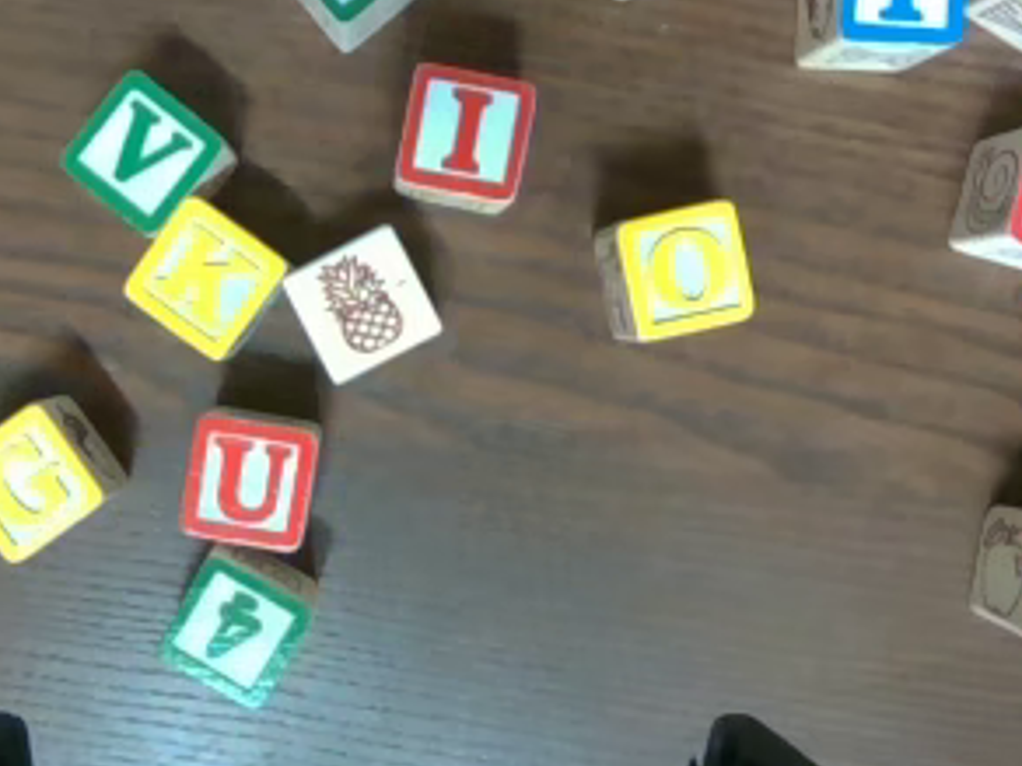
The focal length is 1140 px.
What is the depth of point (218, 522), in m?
0.281
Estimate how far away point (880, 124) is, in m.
0.304
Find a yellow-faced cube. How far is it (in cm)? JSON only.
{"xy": [211, 274], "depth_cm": 27.8}
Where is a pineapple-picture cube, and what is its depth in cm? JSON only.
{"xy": [358, 295], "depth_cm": 27.8}
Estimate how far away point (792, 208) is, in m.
0.306
